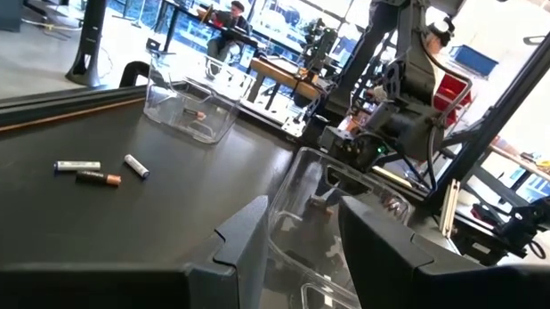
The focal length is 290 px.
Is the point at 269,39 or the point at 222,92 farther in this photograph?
the point at 269,39

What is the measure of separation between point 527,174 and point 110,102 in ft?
9.48

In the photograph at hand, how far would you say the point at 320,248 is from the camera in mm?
380

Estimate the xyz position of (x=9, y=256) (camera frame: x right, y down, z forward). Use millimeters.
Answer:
(-199, 76, 215)

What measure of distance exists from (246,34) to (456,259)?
343.8 cm

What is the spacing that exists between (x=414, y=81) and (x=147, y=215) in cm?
40.9

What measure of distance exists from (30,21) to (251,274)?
3.41 metres

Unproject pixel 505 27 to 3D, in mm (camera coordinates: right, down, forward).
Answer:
(2348, -1299, 2913)

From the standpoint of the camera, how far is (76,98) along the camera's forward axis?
0.46m

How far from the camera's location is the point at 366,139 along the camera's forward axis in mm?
465

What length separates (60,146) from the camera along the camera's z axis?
0.35m

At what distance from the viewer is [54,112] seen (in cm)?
41.6

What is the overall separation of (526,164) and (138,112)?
2.66 metres

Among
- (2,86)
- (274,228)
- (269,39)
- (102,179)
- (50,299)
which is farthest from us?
(269,39)

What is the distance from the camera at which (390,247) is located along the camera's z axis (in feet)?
0.22

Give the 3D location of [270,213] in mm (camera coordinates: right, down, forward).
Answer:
(-5, 81, 396)

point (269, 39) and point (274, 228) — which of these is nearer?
point (274, 228)

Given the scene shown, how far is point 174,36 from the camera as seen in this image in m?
3.44

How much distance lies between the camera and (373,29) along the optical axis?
2.051 ft

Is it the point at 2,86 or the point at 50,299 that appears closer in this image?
the point at 50,299

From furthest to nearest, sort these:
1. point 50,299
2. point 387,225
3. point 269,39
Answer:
point 269,39 > point 387,225 > point 50,299

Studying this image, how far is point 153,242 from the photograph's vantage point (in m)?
0.28

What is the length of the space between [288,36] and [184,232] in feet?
10.97
